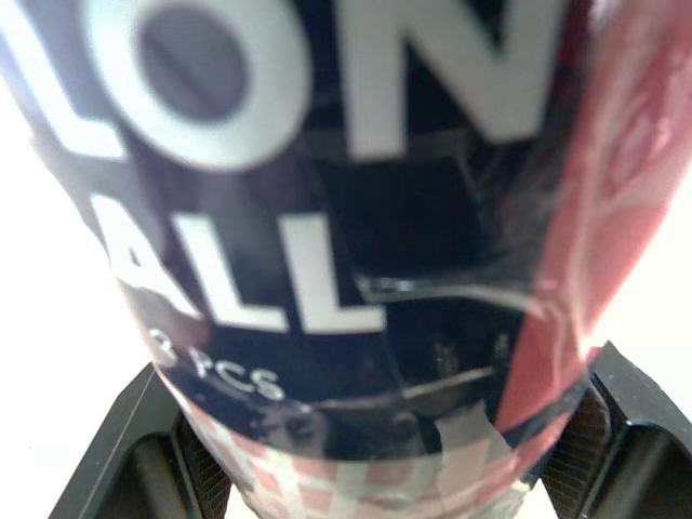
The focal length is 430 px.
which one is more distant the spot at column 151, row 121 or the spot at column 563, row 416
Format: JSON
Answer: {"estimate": "spot at column 563, row 416"}
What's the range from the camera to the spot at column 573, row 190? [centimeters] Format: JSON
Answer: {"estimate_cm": 4.0}
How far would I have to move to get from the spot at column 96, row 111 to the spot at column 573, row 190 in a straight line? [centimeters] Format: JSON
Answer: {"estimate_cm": 4.4}
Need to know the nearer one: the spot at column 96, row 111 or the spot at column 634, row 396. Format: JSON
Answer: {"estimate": "spot at column 96, row 111"}
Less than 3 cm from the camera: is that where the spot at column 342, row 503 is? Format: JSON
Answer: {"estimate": false}
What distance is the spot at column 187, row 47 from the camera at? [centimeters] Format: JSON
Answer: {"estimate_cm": 3.2}
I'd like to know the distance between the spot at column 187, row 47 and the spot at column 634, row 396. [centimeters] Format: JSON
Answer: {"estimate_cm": 7.0}
